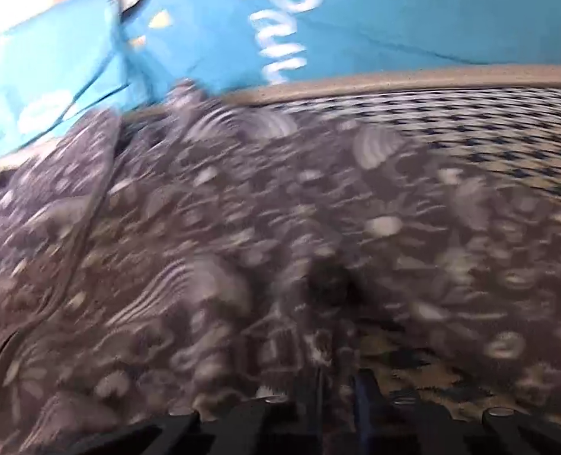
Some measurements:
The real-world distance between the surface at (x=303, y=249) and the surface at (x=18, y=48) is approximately 48.3 cm.
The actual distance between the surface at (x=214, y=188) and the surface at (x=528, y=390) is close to 22.8 cm.
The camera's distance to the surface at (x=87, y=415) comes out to 15.7 cm.
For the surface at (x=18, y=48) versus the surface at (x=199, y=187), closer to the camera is the surface at (x=199, y=187).
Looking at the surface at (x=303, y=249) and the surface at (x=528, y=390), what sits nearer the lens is the surface at (x=528, y=390).
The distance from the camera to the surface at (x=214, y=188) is 29.7 cm.
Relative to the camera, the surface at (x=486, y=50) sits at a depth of 39.7 cm.
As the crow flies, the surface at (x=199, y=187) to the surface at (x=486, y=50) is 32.3 cm.
